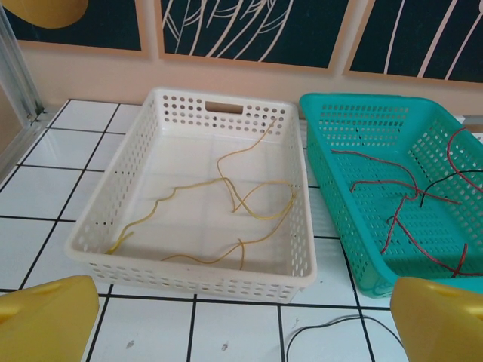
- What distance along the pointing axis separates the jaws from the white perforated plastic basket near [99, 219]? In cm, please. Reply in plain English.
- The white perforated plastic basket near [99, 219] lies ahead of the gripper tips, along the gripper axis, by 22.7 centimetres.
- Relative to the gripper, how far over to the left or right is the white perforated plastic basket near [99, 219]? In cm, please. Reply in plain English.
- The sideways correction needed to align the end effector with the white perforated plastic basket near [99, 219] is 17.0 centimetres to the left.
